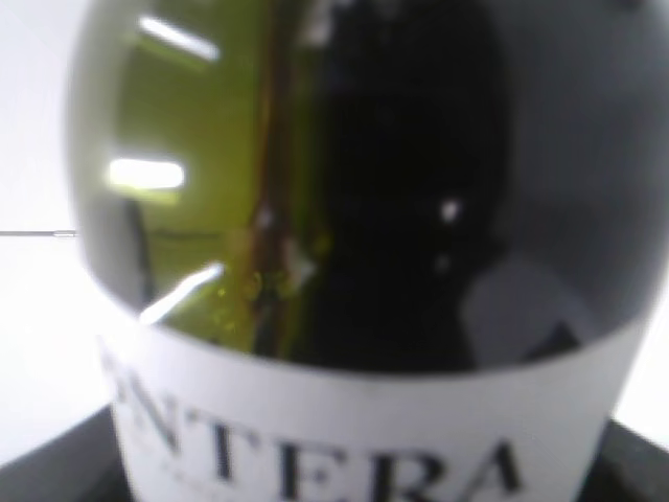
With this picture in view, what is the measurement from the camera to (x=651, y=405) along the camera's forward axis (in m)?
0.162

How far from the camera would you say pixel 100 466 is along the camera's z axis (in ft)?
0.225

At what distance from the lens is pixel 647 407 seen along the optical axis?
16.3 centimetres

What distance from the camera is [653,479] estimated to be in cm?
6.5
